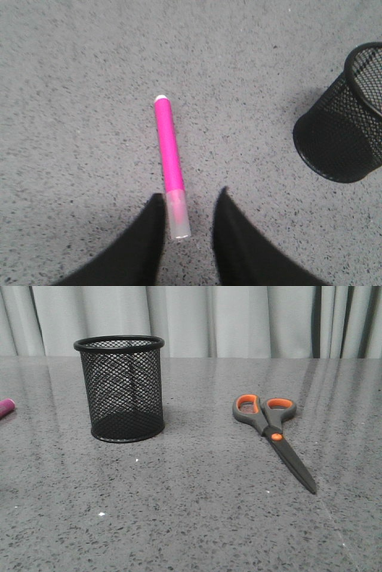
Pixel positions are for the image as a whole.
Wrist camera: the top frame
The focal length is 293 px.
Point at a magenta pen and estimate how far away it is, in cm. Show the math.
Location: (169, 158)
Edge pixels: (160, 94), (181, 239)
Apparent size = sqrt((181 - 160)**2 + (239 - 94)**2) = 147 px
Physical size ~ 13.2 cm
Distance from the camera = focal length * physical size / apparent size = 293 * 13.2 / 147 = 26.3 cm
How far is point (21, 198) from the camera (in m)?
0.23
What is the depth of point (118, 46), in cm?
32.3
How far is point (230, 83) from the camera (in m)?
0.32
